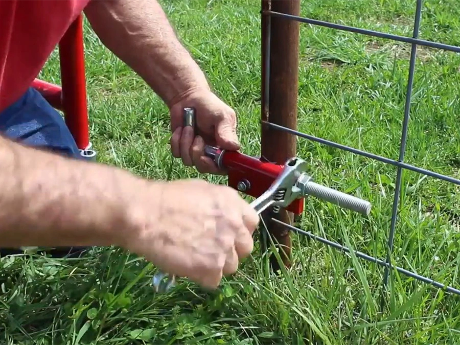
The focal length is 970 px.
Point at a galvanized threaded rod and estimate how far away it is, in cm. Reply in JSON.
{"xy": [335, 197], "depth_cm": 123.4}
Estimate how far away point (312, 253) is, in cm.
146.7
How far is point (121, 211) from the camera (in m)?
1.040
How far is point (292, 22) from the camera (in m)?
1.353
